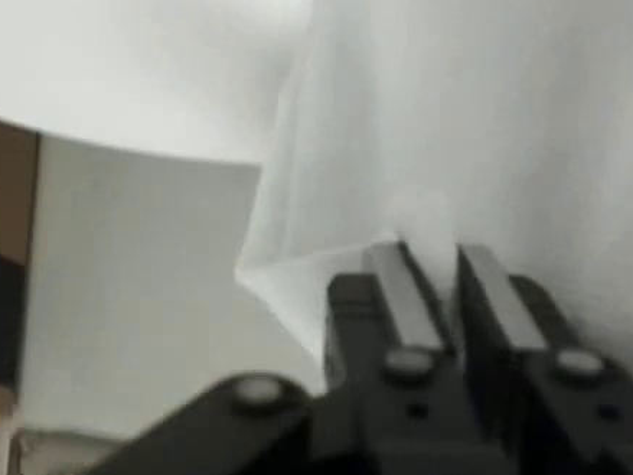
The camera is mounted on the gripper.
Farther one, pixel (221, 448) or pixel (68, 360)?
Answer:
pixel (68, 360)
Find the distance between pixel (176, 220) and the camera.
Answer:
112.8 cm
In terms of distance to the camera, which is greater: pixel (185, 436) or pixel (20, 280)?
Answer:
pixel (20, 280)
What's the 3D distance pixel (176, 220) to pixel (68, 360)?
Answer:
20.3 cm
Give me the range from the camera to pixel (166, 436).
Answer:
11.2 cm
